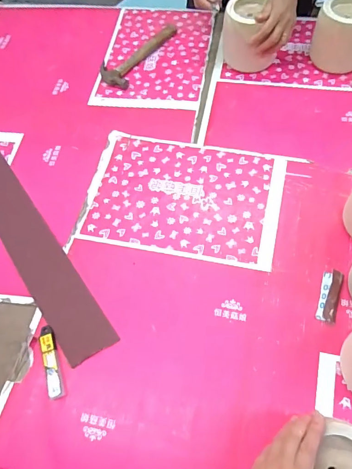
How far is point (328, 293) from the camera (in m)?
0.651
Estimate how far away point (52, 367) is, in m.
0.632
